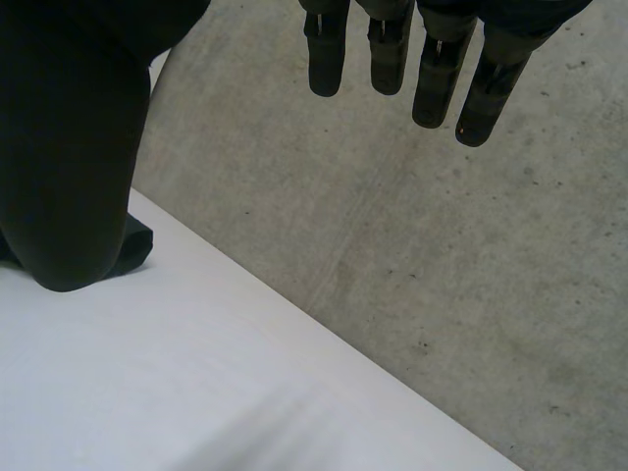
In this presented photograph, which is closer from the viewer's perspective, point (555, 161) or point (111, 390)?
point (111, 390)

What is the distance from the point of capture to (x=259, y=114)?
0.79 meters

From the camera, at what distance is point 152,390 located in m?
0.36

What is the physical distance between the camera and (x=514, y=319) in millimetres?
599

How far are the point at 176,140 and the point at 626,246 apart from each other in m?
0.85

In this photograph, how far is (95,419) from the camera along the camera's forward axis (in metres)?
0.30

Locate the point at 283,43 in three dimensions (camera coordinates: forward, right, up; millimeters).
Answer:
(767, -55, 376)

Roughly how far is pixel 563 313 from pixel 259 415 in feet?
1.54

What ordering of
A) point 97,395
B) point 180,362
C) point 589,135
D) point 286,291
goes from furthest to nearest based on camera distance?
point 286,291
point 589,135
point 180,362
point 97,395

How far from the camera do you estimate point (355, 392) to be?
1.789ft

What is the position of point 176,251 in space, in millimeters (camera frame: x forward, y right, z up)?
(692, -241, -35)

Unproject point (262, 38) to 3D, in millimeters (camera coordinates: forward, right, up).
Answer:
(786, -98, 396)

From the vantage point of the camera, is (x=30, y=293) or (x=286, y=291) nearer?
(x=30, y=293)

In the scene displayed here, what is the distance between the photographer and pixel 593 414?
556 mm

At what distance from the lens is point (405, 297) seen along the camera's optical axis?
2.180ft

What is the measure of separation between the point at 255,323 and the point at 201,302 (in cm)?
8.7

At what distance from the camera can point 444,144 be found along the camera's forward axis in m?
0.64

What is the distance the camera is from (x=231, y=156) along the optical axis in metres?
0.81

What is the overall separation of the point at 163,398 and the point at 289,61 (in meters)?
0.64

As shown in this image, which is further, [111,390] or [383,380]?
[383,380]

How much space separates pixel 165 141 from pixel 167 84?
5.17 inches

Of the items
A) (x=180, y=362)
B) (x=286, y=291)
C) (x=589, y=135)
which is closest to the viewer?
(x=180, y=362)

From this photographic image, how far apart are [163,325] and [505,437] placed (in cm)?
54.3
